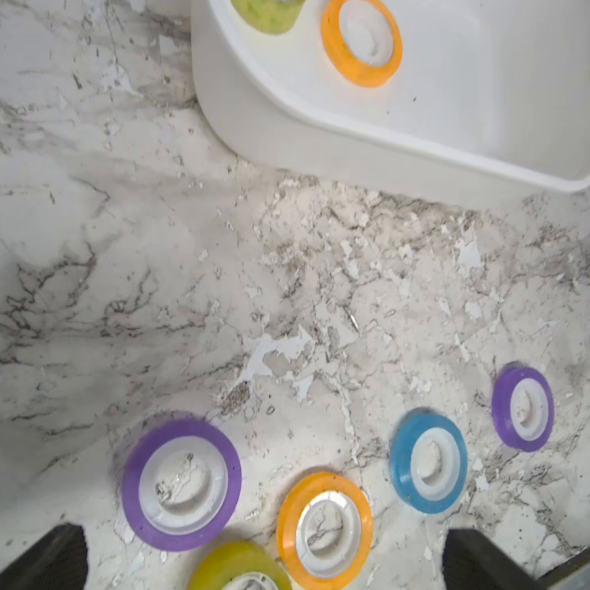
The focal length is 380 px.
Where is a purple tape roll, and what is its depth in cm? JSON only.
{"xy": [180, 526], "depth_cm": 17.3}
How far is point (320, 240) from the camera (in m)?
0.220
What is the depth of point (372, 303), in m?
0.231
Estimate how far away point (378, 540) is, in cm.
21.8
